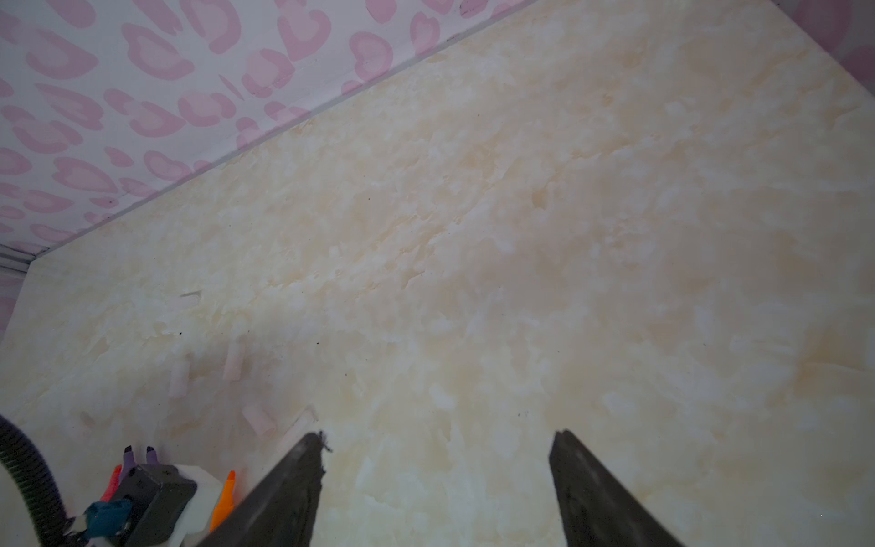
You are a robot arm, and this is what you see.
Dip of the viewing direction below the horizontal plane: 63 deg
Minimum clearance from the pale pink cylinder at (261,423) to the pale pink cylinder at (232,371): 0.036m
